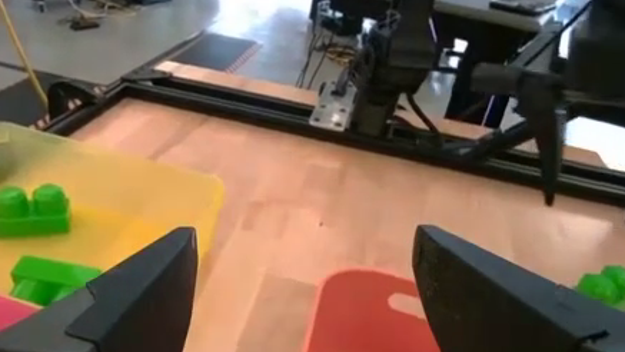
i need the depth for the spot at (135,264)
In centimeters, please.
Somewhere near 8.3 cm.

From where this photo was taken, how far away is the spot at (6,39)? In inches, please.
About 122.9 in.

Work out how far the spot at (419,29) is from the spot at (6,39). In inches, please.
Somewhere around 140.4 in.

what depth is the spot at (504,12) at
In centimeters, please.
88.7 cm, roughly.

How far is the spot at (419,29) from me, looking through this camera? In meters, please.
About 0.576 m from the camera.

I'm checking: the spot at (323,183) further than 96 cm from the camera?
no

